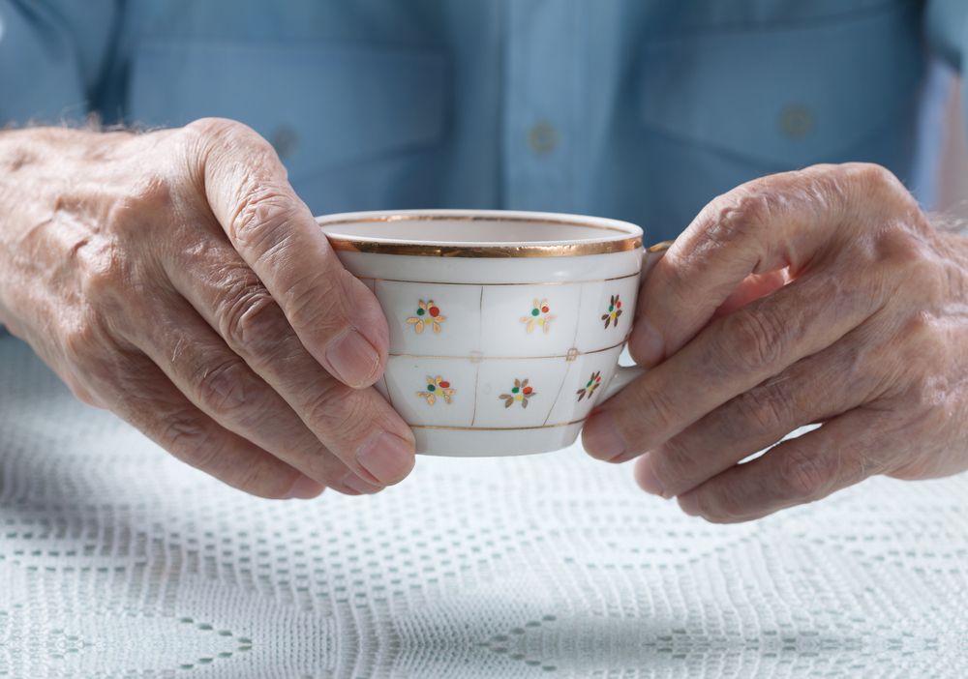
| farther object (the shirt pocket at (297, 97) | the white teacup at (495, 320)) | the shirt pocket |
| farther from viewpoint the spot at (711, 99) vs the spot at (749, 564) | the spot at (711, 99) |
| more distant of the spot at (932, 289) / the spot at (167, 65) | the spot at (167, 65) |
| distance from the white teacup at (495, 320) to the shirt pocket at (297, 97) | 14.5 in |
